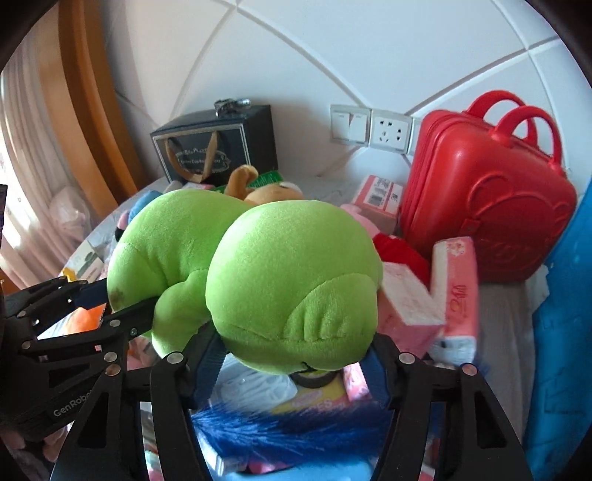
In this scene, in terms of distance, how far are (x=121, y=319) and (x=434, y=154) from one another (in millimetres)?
317

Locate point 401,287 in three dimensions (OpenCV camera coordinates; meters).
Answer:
(0.090, 0.028, 0.170)

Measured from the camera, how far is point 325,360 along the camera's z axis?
0.09 meters

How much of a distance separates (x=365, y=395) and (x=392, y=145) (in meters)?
0.43

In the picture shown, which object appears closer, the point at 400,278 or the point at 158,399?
the point at 158,399

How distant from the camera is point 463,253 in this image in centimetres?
18.4

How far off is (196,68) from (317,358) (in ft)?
1.97

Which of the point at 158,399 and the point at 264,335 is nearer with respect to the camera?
the point at 158,399

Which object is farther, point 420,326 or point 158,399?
point 420,326

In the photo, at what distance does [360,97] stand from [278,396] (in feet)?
1.60

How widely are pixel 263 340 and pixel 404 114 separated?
1.495 feet

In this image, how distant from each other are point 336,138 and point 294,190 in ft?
0.68

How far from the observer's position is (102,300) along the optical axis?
12.4 centimetres

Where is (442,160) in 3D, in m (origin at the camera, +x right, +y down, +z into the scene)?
(0.164, -0.101, 0.194)

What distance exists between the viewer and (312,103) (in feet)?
1.27

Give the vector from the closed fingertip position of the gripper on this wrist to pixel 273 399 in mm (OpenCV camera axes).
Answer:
(-19, 110, 67)

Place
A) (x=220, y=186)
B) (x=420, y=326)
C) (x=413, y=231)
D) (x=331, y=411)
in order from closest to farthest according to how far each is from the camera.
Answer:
(x=420, y=326) → (x=331, y=411) → (x=413, y=231) → (x=220, y=186)

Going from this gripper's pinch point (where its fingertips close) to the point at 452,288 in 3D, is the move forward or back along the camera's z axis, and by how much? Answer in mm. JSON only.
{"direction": "forward", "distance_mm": 41}

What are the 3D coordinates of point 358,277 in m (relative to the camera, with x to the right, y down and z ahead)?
(0.027, 0.010, 0.091)

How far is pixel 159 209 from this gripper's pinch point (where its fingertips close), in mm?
109

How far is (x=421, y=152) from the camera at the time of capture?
23.4 centimetres

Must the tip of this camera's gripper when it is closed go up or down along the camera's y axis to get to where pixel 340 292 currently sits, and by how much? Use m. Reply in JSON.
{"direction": "up", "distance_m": 0.022}

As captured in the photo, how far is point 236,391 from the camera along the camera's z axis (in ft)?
0.69

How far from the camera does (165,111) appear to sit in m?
0.48

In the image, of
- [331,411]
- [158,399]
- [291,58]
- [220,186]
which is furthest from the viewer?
[220,186]

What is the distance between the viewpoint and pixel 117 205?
64.3 cm

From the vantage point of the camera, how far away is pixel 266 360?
0.302 ft
